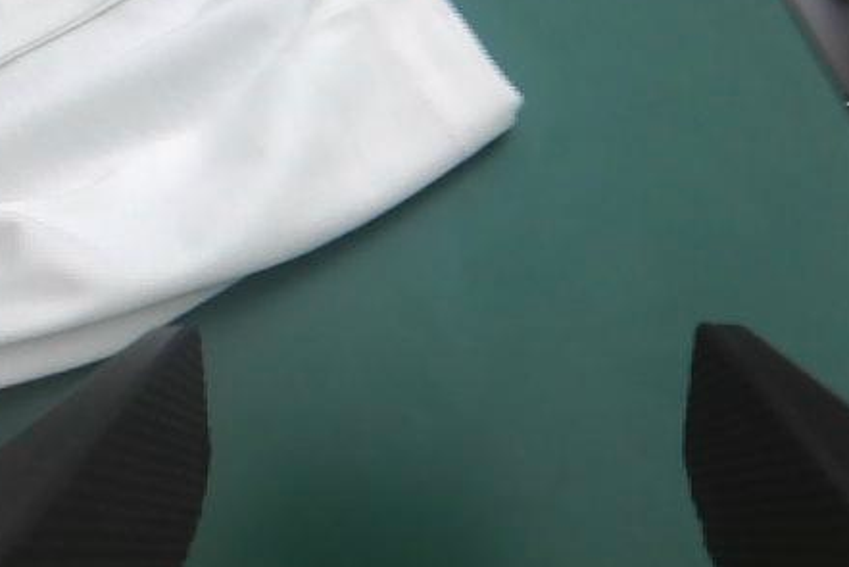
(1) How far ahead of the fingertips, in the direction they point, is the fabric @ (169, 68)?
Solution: 16 centimetres.
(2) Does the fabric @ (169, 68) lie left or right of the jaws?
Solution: Left.
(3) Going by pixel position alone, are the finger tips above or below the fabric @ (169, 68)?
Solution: Below.
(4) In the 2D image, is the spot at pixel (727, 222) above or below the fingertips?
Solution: Above.
